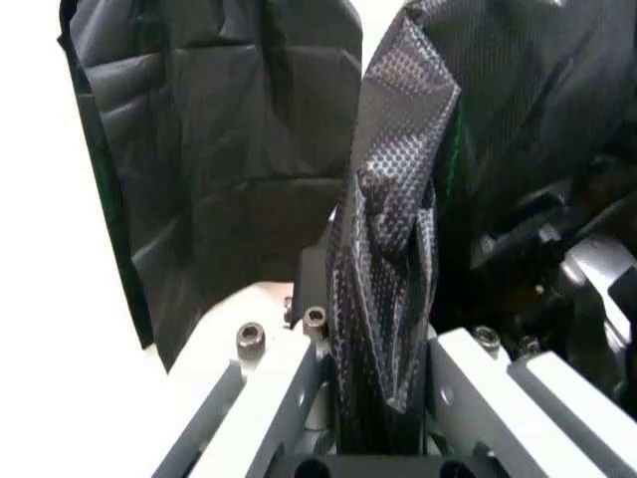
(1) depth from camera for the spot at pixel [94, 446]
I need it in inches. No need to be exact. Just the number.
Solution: 15
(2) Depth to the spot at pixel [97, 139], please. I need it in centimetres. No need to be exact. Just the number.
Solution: 30
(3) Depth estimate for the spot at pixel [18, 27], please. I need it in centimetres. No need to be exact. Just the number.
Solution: 26
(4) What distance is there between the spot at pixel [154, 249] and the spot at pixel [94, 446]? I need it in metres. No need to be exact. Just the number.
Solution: 0.22
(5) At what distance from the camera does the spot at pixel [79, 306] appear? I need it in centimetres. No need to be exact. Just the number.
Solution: 33
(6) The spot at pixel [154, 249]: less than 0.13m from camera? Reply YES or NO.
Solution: NO
